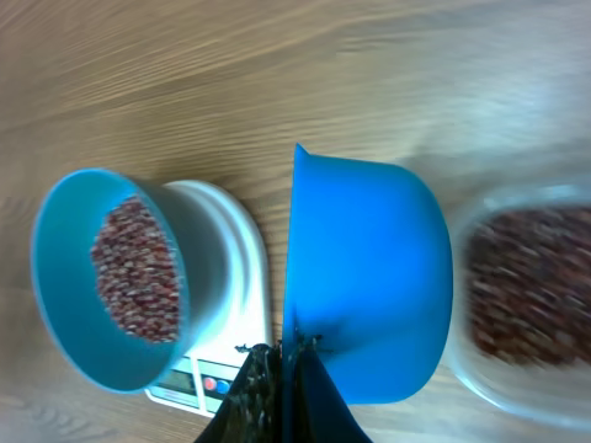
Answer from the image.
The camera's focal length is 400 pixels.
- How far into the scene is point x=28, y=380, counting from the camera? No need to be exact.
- It's about 54cm away.
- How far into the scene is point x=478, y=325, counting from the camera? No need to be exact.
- It's about 23cm away.
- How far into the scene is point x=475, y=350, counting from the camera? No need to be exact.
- It's about 24cm away.
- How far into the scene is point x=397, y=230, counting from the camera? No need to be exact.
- It's about 11cm away.
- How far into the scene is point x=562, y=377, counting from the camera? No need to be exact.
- It's about 25cm away.
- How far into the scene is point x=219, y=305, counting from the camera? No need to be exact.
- It's about 30cm away.
